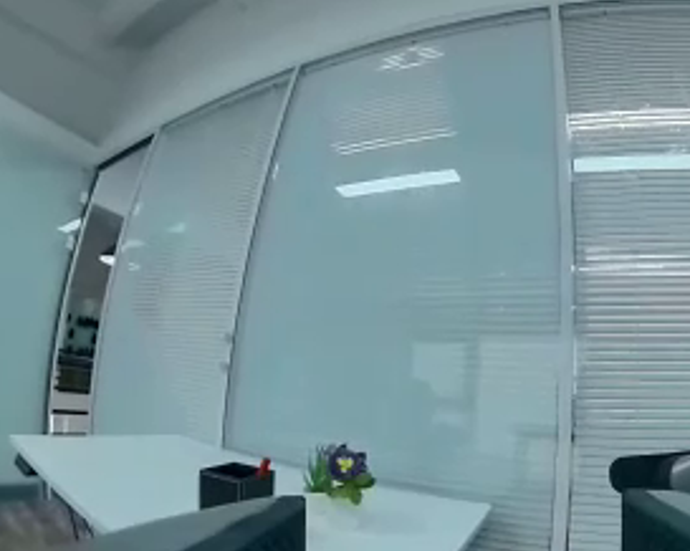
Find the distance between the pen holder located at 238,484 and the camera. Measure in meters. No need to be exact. approx. 0.55m
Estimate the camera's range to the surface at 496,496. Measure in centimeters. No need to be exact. approx. 76cm
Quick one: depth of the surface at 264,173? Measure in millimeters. approx. 1563mm
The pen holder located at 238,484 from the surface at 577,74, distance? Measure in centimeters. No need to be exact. approx. 135cm
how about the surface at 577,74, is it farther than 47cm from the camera yes
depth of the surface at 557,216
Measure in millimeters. approx. 871mm
